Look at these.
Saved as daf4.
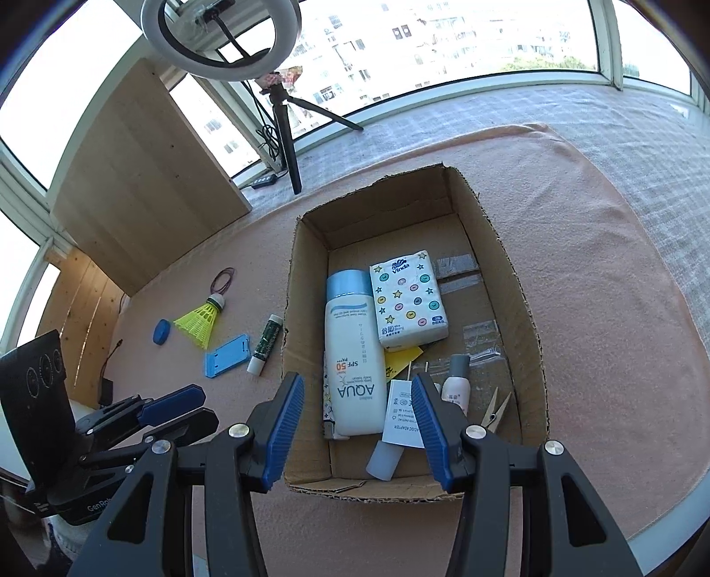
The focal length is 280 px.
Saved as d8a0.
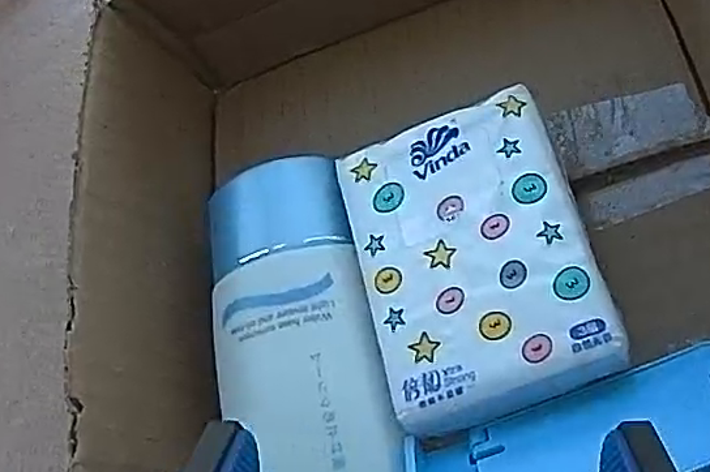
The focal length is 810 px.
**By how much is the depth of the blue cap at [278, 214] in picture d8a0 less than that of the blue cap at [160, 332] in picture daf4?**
0.193 m.

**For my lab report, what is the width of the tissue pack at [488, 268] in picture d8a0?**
Approx. 0.051 m.

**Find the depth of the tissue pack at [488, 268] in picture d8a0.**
Approx. 0.175 m.

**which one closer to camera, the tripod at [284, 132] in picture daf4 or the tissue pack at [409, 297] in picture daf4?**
The tissue pack.

